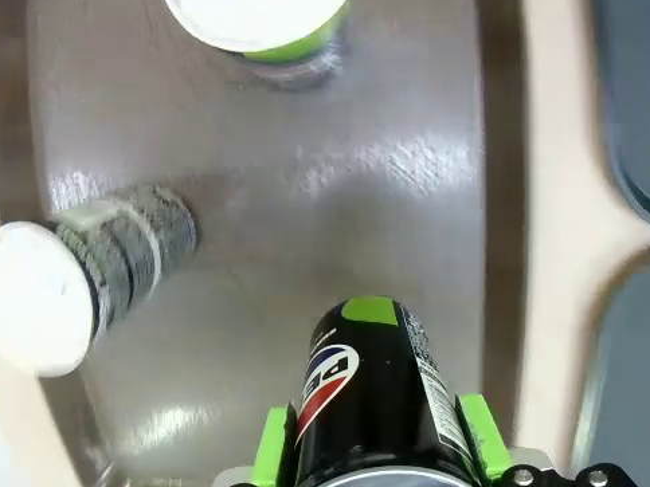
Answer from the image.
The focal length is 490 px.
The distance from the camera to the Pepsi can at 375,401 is 12.0 centimetres.
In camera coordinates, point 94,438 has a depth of 29.2 centimetres.
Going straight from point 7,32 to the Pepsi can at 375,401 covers 28.0 centimetres.
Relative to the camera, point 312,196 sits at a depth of 24.6 centimetres.
